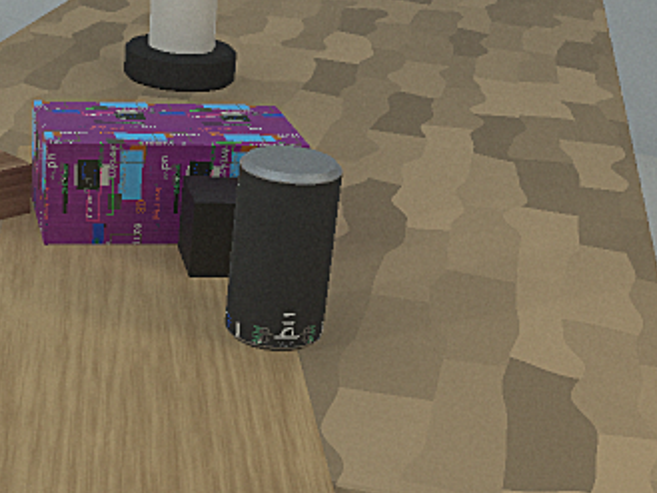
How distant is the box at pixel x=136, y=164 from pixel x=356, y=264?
about 18.3 cm
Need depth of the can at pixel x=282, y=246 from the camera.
about 88.1 cm
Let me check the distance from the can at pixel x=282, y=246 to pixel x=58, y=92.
about 61.2 cm
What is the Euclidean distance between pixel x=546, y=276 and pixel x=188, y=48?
about 54.8 cm
